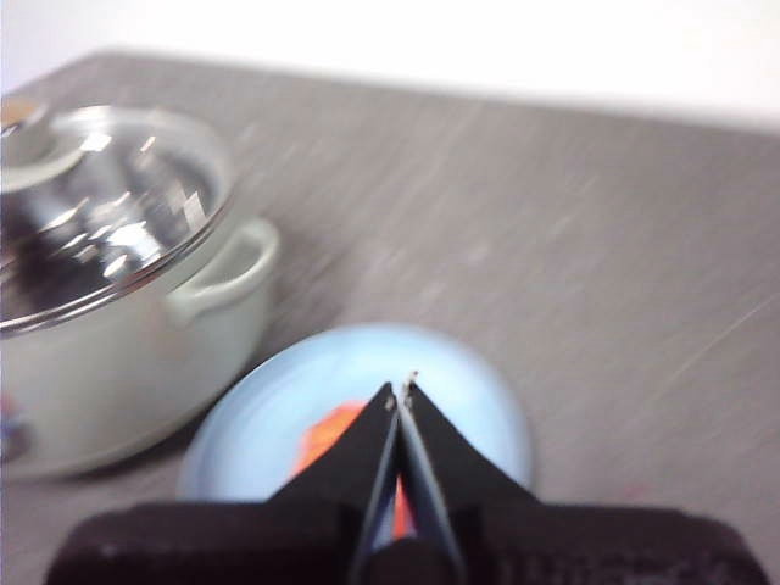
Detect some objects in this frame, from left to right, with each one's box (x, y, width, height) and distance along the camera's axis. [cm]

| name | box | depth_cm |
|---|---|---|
| white pot with lid | [0, 106, 279, 372] | 28.6 |
| light blue plate | [178, 324, 353, 177] | 36.0 |

